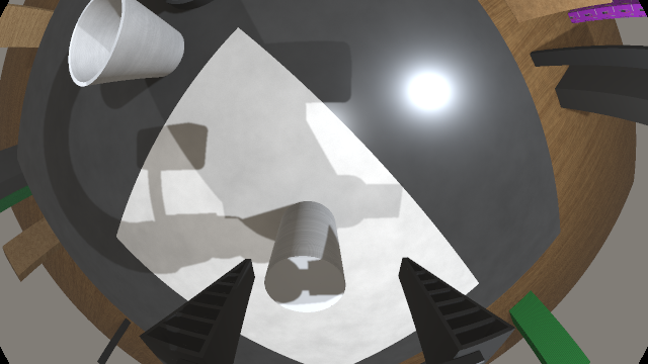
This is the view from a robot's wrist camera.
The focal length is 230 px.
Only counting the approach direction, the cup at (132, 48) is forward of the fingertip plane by 1.9cm.
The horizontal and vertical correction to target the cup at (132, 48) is 12.9cm left and 14.1cm up.
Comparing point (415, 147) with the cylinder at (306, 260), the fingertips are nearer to the cylinder at (306, 260).
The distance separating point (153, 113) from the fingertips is 22.3cm.
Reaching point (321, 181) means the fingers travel 0.3cm left, 2.0cm up and 10.0cm forward.
